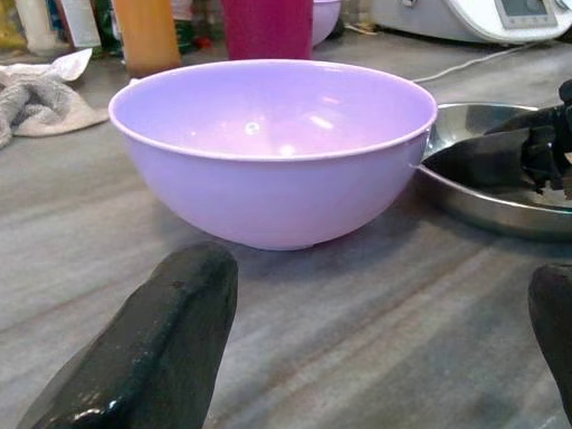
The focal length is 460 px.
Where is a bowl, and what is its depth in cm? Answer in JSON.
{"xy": [260, 182], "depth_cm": 15.6}
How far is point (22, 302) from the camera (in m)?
0.178
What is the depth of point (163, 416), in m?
0.063
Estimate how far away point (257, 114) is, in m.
0.264
